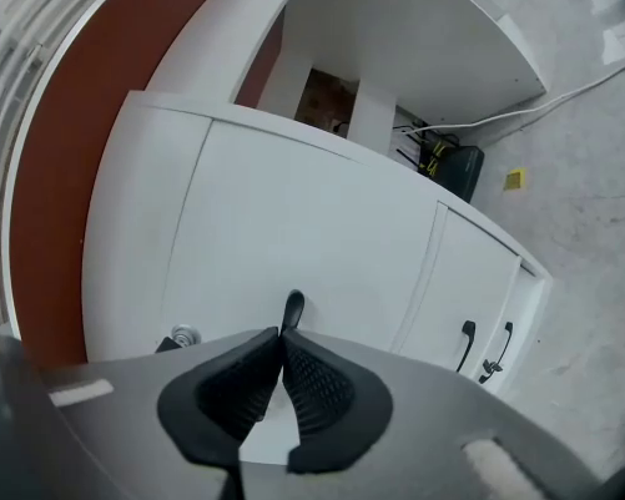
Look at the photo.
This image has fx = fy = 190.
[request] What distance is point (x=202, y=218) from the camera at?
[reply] 10.0 centimetres
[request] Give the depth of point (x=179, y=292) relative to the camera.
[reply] 10.2 centimetres
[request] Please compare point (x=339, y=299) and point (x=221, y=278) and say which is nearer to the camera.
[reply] point (x=221, y=278)
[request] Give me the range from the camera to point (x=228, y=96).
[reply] 9.9 centimetres
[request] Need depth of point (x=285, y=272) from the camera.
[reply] 11.2 centimetres
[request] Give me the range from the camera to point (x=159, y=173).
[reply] 9.0 centimetres
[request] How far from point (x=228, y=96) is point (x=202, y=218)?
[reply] 9.0 centimetres
